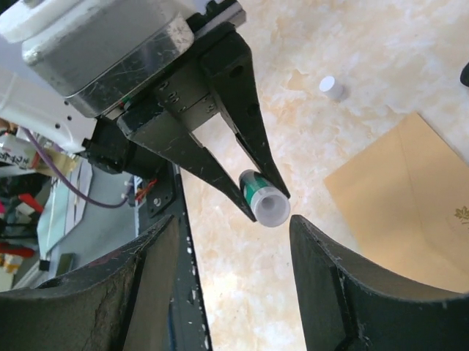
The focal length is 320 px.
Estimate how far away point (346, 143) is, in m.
0.336
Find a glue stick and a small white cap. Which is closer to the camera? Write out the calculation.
Glue stick: pixel (267, 200), depth ≈ 16.6 cm
Small white cap: pixel (330, 87), depth ≈ 35.1 cm
Comparison: 16.6 < 35.1
Closer: glue stick
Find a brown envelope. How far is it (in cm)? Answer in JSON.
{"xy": [435, 227], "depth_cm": 25.1}
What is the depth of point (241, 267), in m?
0.380
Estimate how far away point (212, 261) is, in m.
0.415
